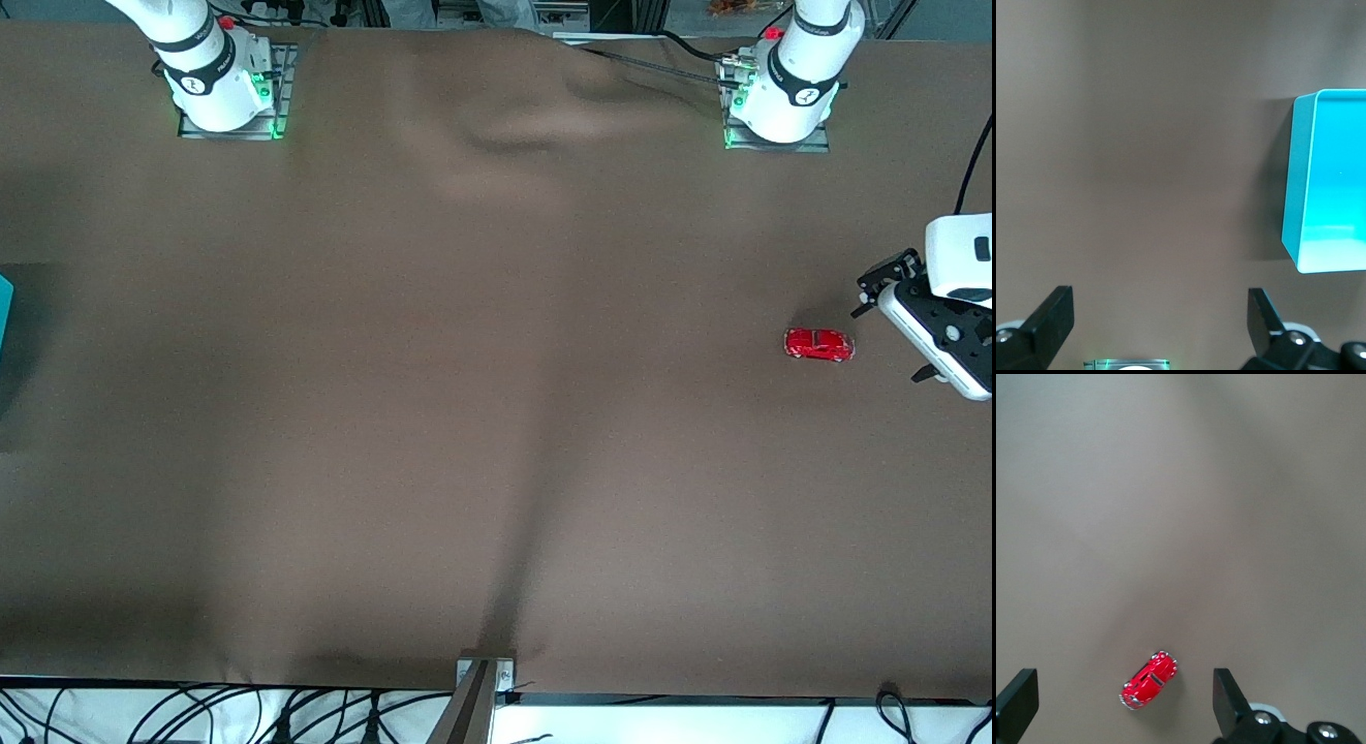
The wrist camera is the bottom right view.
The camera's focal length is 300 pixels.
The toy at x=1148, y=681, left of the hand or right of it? Right.
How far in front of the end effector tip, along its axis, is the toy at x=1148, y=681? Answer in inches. 12.5 inches.
